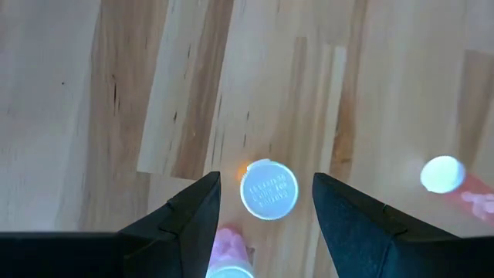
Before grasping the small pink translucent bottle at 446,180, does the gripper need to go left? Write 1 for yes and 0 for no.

0

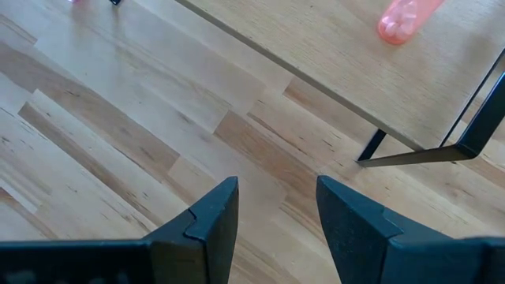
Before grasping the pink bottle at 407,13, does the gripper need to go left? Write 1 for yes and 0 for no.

0

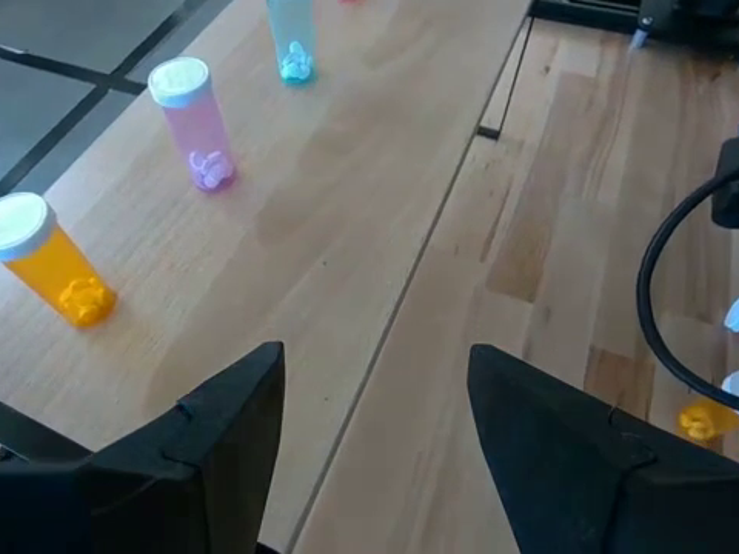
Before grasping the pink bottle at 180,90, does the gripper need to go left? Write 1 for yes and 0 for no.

1

